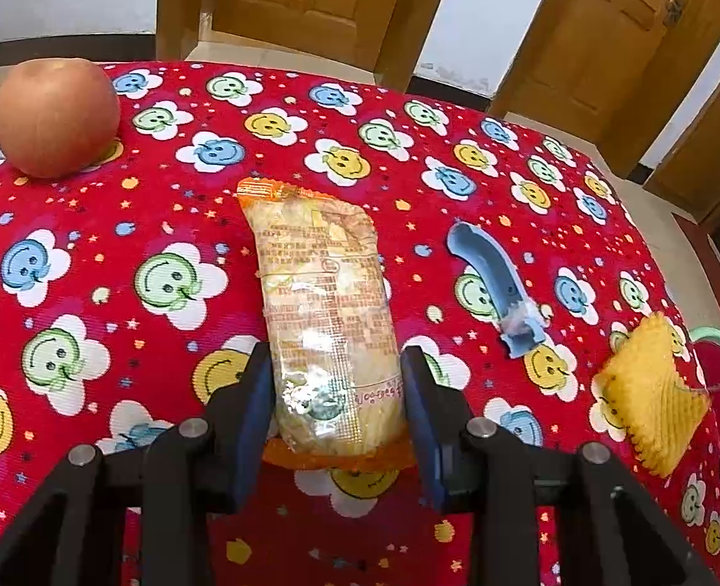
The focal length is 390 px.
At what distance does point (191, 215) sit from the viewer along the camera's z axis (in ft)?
0.55

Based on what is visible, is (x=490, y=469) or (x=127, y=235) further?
(x=127, y=235)

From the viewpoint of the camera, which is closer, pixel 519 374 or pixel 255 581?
pixel 255 581

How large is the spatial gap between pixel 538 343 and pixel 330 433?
0.379 ft

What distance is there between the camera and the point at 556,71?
56.15 inches

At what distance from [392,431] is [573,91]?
79.54 inches

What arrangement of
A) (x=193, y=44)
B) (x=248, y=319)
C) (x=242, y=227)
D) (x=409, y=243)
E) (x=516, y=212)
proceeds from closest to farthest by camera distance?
(x=248, y=319)
(x=242, y=227)
(x=409, y=243)
(x=516, y=212)
(x=193, y=44)

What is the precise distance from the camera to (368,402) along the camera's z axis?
10.6 cm

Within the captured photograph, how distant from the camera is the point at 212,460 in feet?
0.24

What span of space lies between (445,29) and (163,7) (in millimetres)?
1014

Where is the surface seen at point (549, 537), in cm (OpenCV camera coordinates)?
(8.1, 10.6, 12.7)

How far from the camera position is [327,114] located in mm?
238

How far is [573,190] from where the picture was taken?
28.4 cm

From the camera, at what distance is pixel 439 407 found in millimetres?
91

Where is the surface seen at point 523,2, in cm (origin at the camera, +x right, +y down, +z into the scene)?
(59.3, -99.3, 98.8)

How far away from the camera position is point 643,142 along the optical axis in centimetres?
148.1

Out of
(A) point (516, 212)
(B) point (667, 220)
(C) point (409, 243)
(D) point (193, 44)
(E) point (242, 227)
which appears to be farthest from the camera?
(B) point (667, 220)

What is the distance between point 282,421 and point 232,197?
120 mm

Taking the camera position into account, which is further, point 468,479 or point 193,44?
point 193,44

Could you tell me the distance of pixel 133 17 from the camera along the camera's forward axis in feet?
3.14

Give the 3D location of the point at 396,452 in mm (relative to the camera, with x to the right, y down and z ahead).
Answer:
(11, 48, 109)

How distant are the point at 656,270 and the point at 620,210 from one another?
0.07 m

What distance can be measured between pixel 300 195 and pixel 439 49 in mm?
1375
